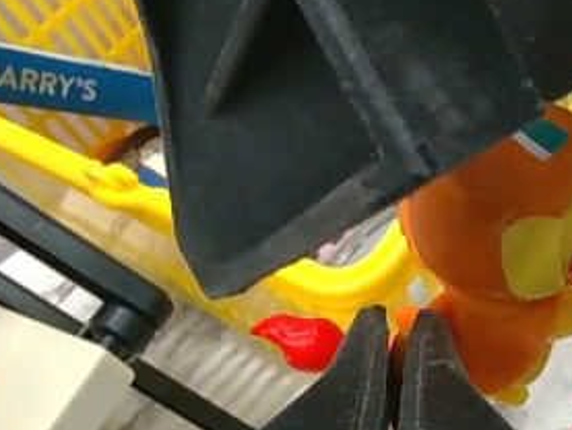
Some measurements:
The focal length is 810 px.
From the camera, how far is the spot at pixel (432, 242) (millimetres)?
about 139 millimetres

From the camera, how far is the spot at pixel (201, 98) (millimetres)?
about 121 millimetres

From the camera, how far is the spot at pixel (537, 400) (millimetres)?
about 491 millimetres

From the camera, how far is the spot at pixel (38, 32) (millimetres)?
about 648 millimetres

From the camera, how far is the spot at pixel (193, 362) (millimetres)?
about 609 millimetres

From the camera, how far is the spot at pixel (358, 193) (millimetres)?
about 95 millimetres

